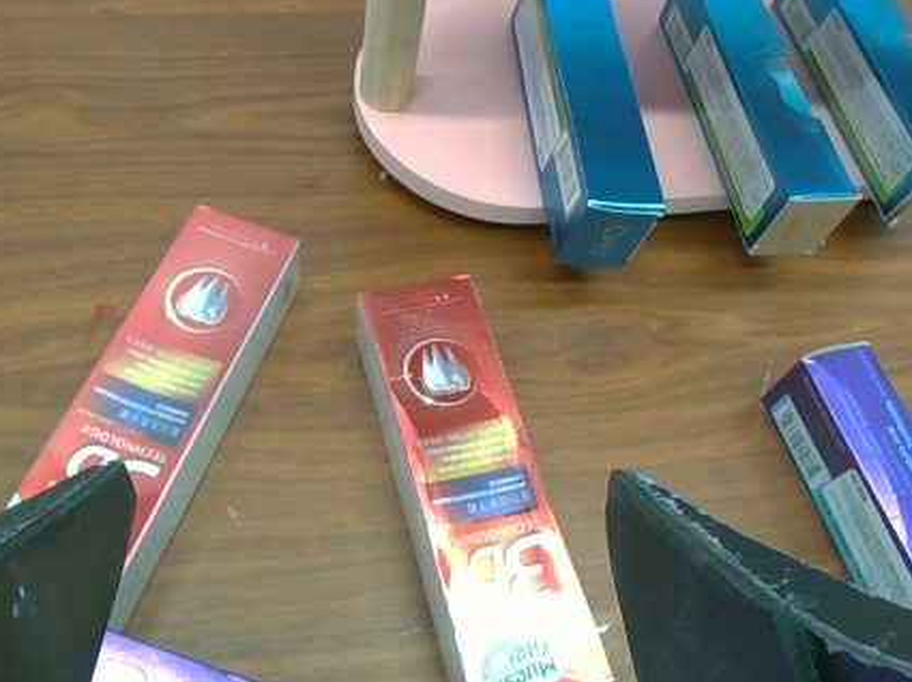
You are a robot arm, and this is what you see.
tool tip to the purple carton at (883, 494), distance please -> 31.0 cm
If the gripper moves 5.2 cm in the direction it points, is it still short of the red carton at (507, 599), or not? -> yes
How far away from the viewer does the blue toothpaste carton at (782, 172) sit? -> 41.9 cm
The blue toothpaste carton at (782, 172) right of the gripper? -> yes
